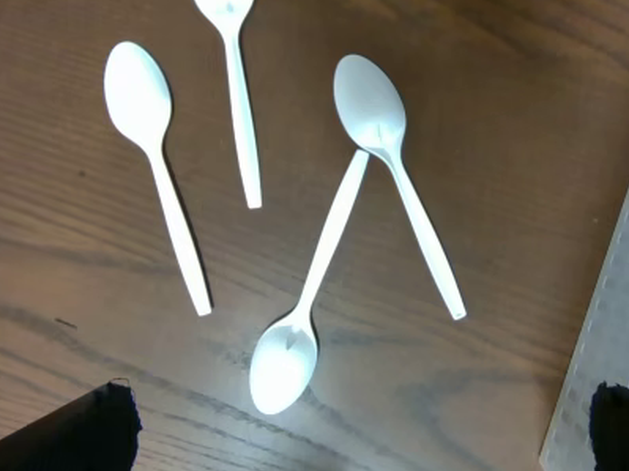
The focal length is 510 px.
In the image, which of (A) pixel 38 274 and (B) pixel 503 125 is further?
(A) pixel 38 274

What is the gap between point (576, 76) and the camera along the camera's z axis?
0.29 meters

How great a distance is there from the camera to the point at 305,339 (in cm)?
30.4

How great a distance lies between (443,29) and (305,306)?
0.601ft

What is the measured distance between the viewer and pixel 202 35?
0.31m

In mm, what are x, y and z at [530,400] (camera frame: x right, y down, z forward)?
(131, 100, 300)

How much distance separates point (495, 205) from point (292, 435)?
0.18 metres

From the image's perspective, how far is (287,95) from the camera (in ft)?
1.00

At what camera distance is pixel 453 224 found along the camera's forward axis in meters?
0.30

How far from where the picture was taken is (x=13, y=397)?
326 mm

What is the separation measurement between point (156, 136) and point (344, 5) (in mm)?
134

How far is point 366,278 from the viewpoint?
30.5cm

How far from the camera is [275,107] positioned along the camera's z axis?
1.000 ft

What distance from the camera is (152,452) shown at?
32.1 centimetres

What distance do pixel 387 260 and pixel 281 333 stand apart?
7.6 centimetres

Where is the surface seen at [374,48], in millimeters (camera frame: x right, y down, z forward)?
(36, -110, 298)

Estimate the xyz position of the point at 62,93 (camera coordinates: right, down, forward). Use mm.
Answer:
(-149, -84, 315)

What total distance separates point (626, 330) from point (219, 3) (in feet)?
0.93

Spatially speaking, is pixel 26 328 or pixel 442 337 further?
pixel 26 328

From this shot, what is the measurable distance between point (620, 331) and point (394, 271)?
0.408ft
